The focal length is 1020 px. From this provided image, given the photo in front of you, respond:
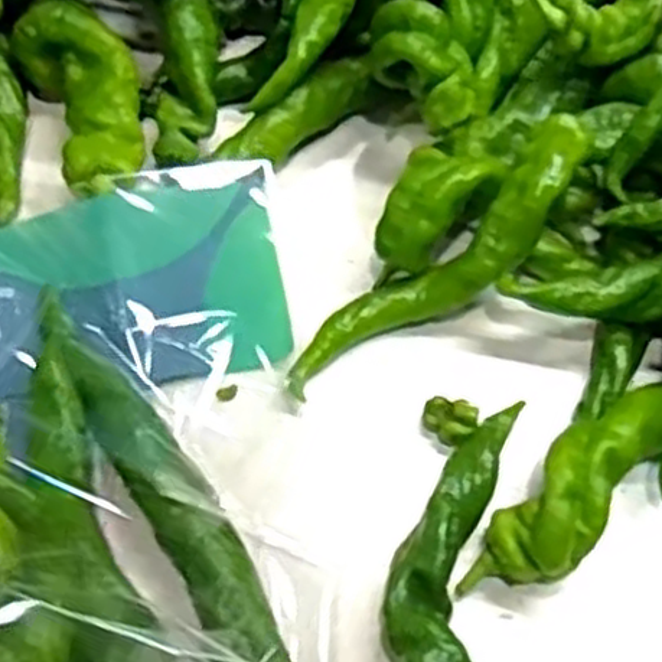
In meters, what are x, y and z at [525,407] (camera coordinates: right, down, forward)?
(0.095, 0.038, 0.498)

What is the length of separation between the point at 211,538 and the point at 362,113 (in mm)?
271

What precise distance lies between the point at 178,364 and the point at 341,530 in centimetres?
11.2

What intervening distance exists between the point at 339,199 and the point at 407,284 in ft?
0.240

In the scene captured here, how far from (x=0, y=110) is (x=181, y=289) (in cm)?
14.0

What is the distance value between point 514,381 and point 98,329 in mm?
204

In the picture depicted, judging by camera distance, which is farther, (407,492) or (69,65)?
(69,65)

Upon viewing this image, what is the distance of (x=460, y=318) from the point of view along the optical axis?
521 millimetres

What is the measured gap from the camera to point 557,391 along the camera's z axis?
0.506 meters

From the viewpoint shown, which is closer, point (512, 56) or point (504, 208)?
point (504, 208)

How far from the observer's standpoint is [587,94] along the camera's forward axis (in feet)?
1.815

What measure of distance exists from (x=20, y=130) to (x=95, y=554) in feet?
0.805

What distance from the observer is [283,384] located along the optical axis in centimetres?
49.4

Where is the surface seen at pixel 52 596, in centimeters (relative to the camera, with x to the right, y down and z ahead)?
(-10.6, 10.1, 38.3)

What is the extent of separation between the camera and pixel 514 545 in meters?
0.437

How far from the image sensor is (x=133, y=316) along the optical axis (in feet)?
1.641

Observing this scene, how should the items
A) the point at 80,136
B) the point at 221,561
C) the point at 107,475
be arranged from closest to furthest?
the point at 221,561, the point at 107,475, the point at 80,136

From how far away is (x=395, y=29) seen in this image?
1.686 feet

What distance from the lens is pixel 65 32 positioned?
539mm

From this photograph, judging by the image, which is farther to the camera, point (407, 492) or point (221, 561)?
point (407, 492)

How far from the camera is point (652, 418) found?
0.464 meters

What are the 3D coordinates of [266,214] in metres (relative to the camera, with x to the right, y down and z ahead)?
(-0.033, -0.059, 0.528)

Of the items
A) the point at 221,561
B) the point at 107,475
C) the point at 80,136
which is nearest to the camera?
the point at 221,561
